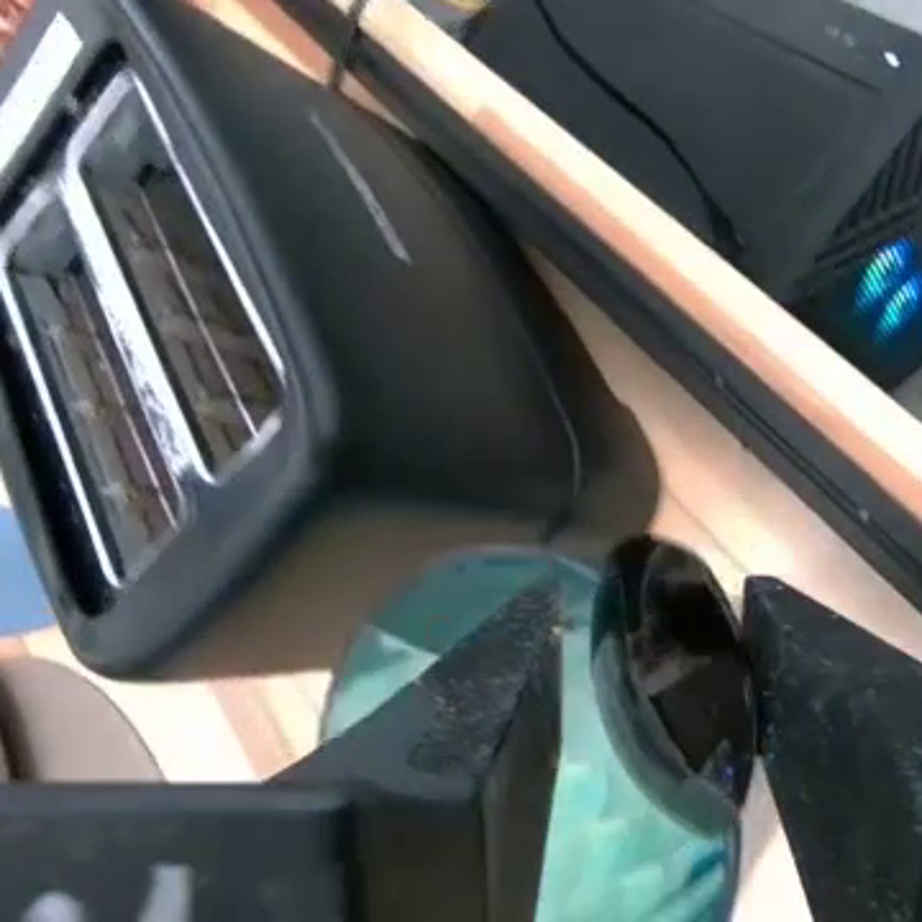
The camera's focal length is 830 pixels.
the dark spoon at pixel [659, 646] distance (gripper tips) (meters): 0.007
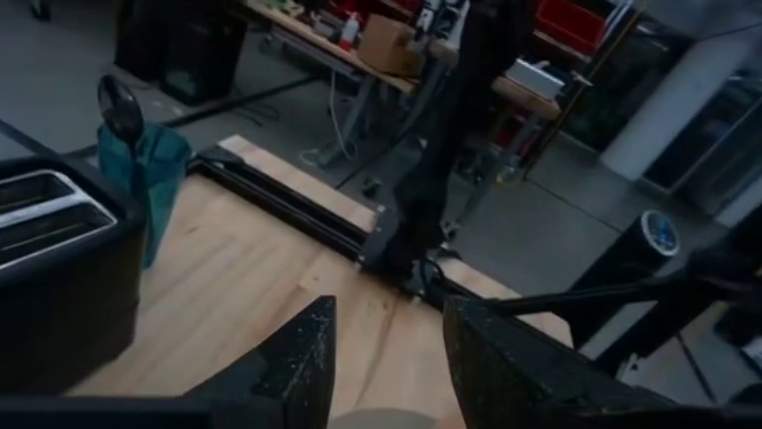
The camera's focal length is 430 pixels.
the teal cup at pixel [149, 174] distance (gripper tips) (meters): 0.445
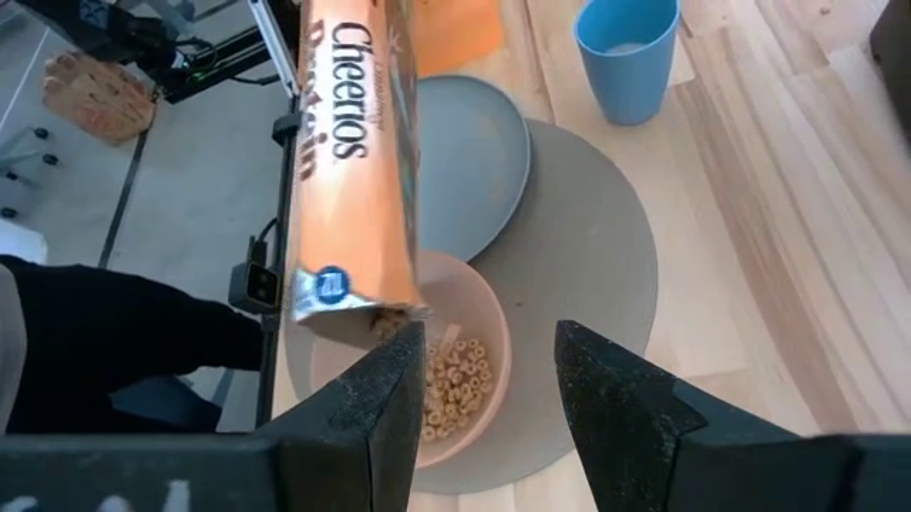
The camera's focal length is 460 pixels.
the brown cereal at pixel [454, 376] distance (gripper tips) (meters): 0.289
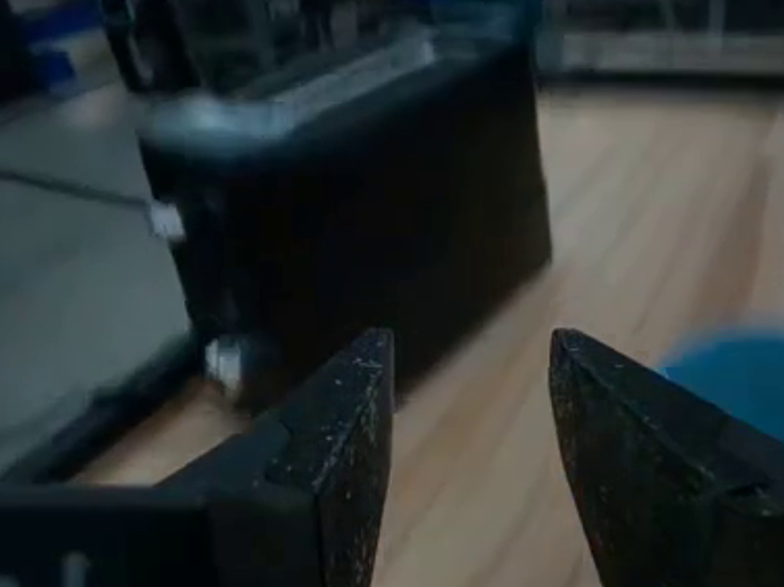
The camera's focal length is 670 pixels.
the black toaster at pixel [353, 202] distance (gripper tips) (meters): 0.210
